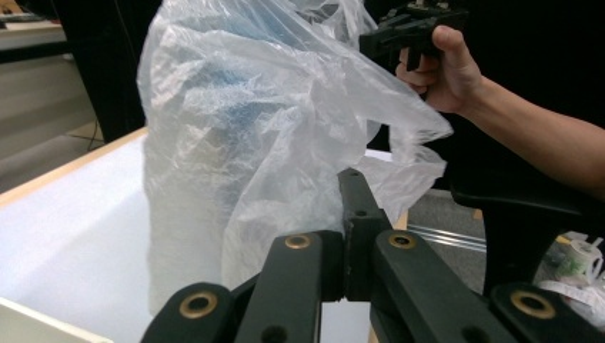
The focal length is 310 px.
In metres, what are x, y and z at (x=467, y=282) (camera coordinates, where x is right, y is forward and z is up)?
(0.673, 1.259, -0.452)

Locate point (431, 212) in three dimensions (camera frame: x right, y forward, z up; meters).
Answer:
(0.688, 1.651, -0.216)

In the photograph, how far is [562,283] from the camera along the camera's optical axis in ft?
3.900

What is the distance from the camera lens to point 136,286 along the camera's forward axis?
321 mm

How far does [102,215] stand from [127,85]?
1.199 meters

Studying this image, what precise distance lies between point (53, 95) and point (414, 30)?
6.226 ft

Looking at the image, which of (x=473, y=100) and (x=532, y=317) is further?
(x=473, y=100)

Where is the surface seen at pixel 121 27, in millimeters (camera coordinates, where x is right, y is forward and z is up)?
(-757, 1287, 602)

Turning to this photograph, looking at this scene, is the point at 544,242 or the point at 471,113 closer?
the point at 471,113

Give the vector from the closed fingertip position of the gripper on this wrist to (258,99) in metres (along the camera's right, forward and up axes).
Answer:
(-0.026, 0.006, 0.035)

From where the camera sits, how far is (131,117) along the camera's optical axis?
57.95 inches

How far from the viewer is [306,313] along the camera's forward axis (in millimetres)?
52

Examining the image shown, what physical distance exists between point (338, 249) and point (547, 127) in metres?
0.440

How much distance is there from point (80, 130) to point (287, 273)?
2484mm

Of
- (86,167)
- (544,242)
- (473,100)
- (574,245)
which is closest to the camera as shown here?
(473,100)

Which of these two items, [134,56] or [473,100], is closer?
[473,100]

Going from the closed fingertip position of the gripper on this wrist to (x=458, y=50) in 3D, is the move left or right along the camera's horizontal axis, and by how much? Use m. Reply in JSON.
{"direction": "right", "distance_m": 0.151}

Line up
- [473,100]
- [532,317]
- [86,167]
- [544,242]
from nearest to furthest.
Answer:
[532,317], [473,100], [544,242], [86,167]

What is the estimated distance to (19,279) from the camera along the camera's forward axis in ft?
1.059

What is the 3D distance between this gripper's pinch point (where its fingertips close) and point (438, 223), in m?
1.634

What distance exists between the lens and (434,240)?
1.469 m

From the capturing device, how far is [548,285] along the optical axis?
1.206 m

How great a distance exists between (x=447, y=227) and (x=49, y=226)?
1.575m

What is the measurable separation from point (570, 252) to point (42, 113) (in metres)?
2.446

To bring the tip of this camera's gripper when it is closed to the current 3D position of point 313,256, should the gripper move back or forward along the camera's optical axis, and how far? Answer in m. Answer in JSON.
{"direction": "back", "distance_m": 0.046}

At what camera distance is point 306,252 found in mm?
70

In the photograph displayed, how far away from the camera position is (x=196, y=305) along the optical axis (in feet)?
0.187
